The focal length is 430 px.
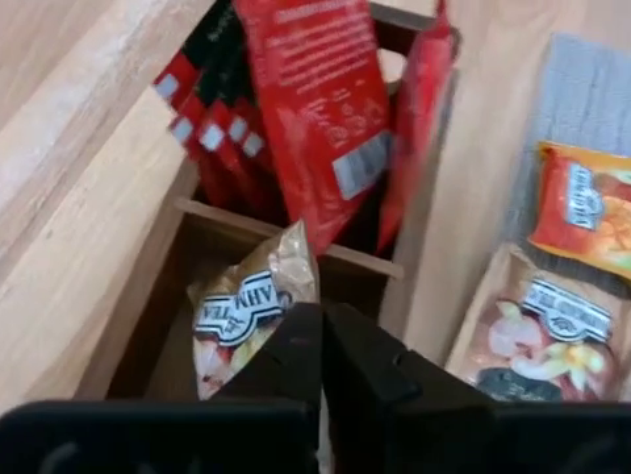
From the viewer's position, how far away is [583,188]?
0.602 feet

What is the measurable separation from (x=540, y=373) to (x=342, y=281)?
8.7cm

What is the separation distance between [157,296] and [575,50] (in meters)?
0.24

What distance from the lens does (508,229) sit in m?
0.19

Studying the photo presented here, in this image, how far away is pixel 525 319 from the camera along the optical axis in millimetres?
165

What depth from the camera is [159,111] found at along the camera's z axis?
19.3cm

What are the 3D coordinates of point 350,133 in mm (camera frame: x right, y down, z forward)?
(9, -28, 116)

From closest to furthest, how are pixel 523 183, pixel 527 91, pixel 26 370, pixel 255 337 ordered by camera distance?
pixel 255 337 < pixel 26 370 < pixel 523 183 < pixel 527 91

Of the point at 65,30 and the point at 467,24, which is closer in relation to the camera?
the point at 65,30

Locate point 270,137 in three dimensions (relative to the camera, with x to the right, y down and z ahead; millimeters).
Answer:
(-11, -24, 104)

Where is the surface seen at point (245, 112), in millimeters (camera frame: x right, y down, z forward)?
(-18, -32, 107)

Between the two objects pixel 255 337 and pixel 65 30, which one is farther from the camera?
pixel 65 30

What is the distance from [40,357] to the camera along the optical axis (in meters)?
0.15

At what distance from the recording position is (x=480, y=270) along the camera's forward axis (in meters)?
0.18

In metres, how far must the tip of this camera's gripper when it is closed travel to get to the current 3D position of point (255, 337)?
0.02

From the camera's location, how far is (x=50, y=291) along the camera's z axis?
0.16m

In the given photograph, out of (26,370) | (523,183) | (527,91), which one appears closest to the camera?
(26,370)

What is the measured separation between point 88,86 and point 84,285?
3.96 inches

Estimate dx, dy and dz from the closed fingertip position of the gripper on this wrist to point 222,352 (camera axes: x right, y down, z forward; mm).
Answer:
(-26, 12, 4)

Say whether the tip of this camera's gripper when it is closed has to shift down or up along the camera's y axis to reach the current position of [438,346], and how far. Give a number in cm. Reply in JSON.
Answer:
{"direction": "down", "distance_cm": 2.2}

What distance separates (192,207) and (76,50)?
144 millimetres

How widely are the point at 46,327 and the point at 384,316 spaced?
4.94 inches

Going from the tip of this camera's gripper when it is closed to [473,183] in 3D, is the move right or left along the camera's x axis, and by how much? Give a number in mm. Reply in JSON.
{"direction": "right", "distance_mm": 68}

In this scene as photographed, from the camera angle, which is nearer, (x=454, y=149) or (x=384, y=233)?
(x=384, y=233)

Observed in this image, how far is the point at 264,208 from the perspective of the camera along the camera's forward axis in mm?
126

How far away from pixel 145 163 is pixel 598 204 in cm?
19.0

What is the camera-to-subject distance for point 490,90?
0.710 feet
